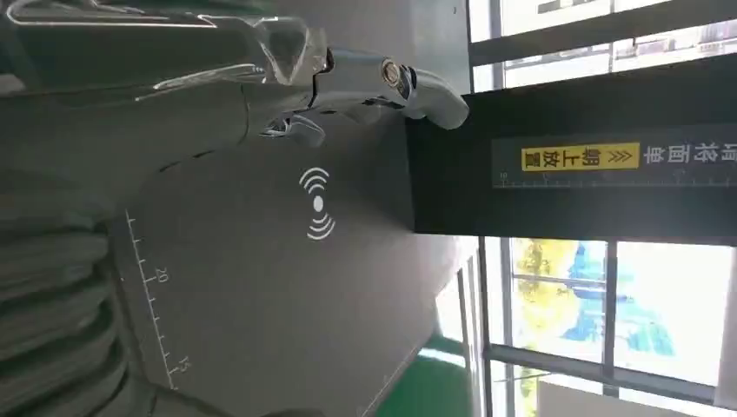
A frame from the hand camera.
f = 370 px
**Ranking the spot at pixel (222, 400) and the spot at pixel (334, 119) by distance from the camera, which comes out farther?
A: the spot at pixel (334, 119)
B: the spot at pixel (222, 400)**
A

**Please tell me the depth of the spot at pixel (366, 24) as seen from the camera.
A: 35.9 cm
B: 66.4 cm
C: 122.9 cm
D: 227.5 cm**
A

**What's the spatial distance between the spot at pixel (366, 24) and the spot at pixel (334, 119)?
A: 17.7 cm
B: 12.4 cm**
B

